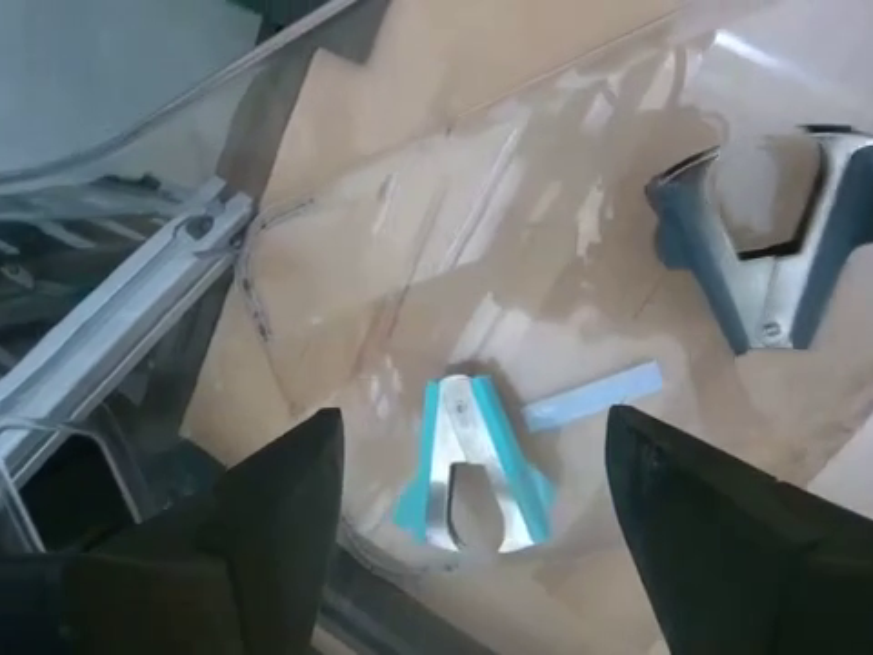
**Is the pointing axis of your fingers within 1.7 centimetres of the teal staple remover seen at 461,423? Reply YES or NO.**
NO

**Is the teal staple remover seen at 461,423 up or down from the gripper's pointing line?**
down

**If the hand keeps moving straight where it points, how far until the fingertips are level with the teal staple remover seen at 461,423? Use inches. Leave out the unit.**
2.7

